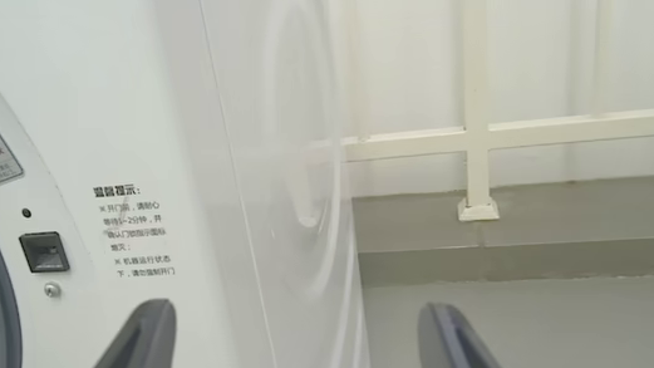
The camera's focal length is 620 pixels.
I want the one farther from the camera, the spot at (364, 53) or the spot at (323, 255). The spot at (364, 53).
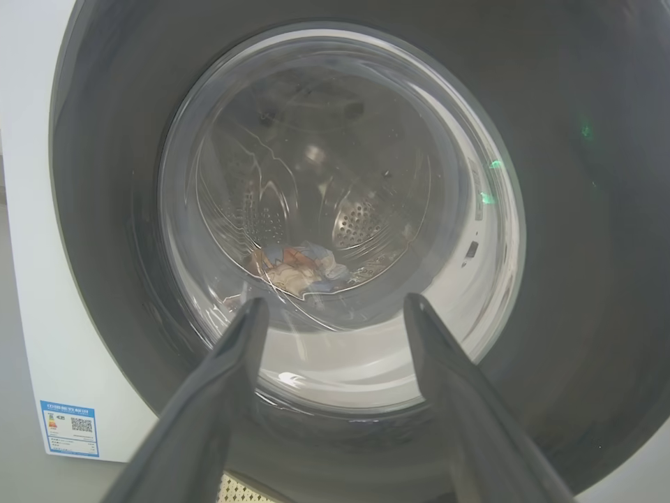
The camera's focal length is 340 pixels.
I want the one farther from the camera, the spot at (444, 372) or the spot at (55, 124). The spot at (55, 124).
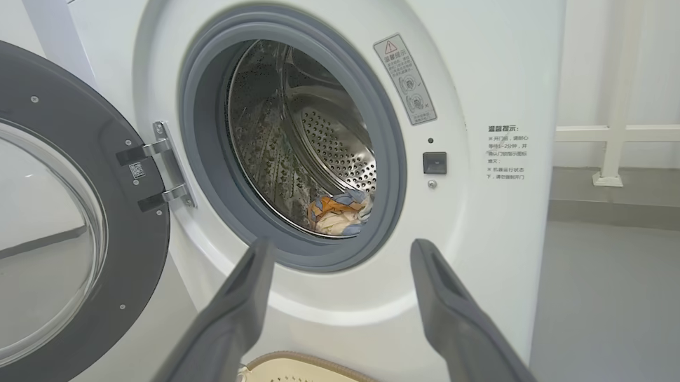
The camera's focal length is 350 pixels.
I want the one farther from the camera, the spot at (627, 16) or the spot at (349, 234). The spot at (627, 16).
